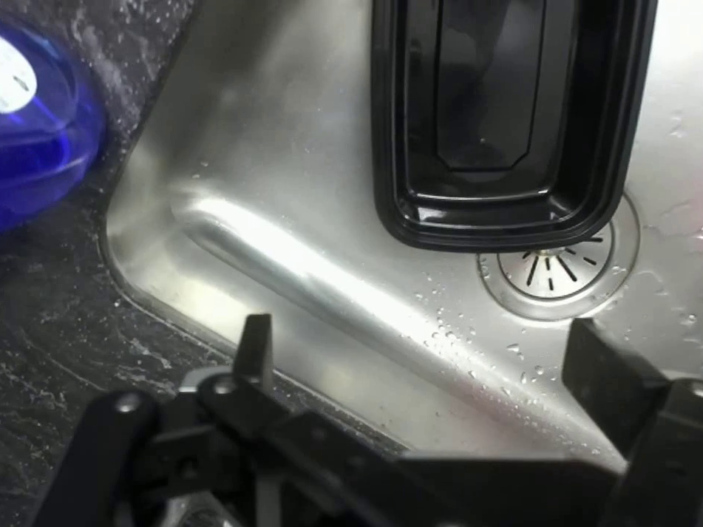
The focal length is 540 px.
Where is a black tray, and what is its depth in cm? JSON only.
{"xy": [508, 76], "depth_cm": 35.3}
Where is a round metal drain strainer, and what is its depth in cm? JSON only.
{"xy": [550, 283], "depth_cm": 40.7}
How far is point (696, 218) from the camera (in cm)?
38.1
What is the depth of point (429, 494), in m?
0.076
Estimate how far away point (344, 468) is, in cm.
8.5
